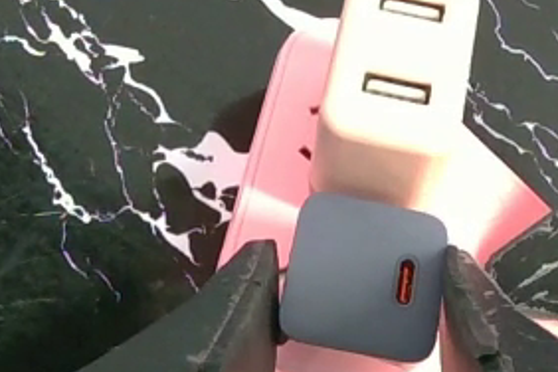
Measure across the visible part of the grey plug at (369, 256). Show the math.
Physical size ≈ 2.8 cm
Edges: (351, 351), (380, 201)
Size in the image = √((380 − 351)² + (351 − 201)²) = 153 px
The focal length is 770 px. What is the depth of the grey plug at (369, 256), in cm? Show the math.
Depth = focal length × physical size ÷ size in the image = 770 × 2.8 ÷ 153 = 14.1 cm
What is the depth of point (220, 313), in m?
0.10
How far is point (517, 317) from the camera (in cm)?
10.2
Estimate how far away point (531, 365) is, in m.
0.09
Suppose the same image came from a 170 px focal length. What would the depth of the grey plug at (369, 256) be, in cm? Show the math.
Depth = focal length × physical size ÷ size in the image = 170 × 2.8 ÷ 153 = 3.1 cm
